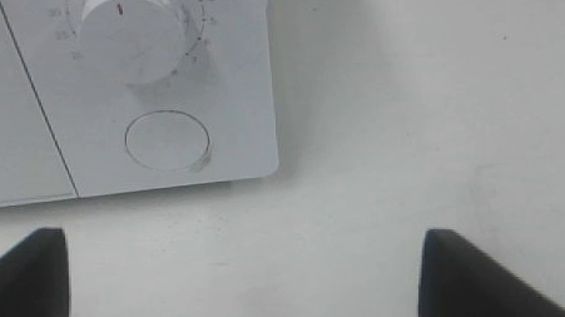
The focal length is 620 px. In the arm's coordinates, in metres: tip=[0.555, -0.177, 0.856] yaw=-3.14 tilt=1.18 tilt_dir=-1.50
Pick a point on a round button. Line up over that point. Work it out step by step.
Round button: at (168, 142)
Going straight down, the gripper lands: below the picture
Offset right in the picture ≈ -0.044 m
Offset up in the picture ≈ 0.118 m
Picture right, in the arm's axes = (cos(yaw), sin(yaw)) = (cos(-3.14), sin(-3.14)) = (-1.000, -0.002)
Picture up, in the arm's axes = (-sin(yaw), cos(yaw)) = (0.002, -1.000)
Move = offset right * picture right + offset up * picture up = -0.044 * (-1.000, -0.002) + 0.118 * (0.002, -1.000) = (0.044, -0.118) m
Target = tip + move = (0.555, -0.177) + (0.044, -0.118) = (0.599, -0.295) m
Length of the move = sqrt(0.044^2 + (-0.118)^2) = 0.126 m
Lined up before moving (within 0.02 m)? 0.126 >= 0.02, so no
